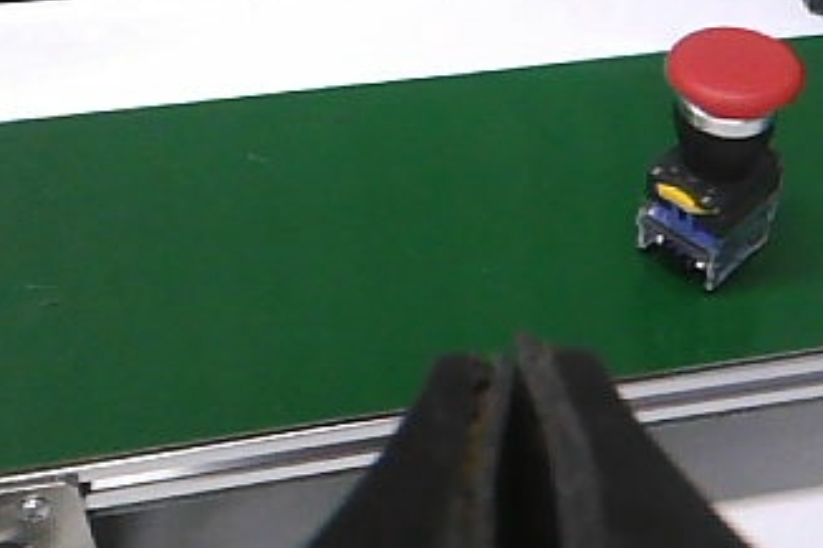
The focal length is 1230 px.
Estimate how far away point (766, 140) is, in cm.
35.6
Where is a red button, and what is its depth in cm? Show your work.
Position in the image: (730, 71)
Opposite edges: (667, 73), (804, 73)
Apparent size = 804 - 667 = 137 px
Physical size ≈ 3.7 cm
Depth = focal length × physical size / apparent size = 1230 × 3.7 / 137 = 33.2 cm
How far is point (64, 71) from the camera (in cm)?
56.8
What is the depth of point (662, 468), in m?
0.093
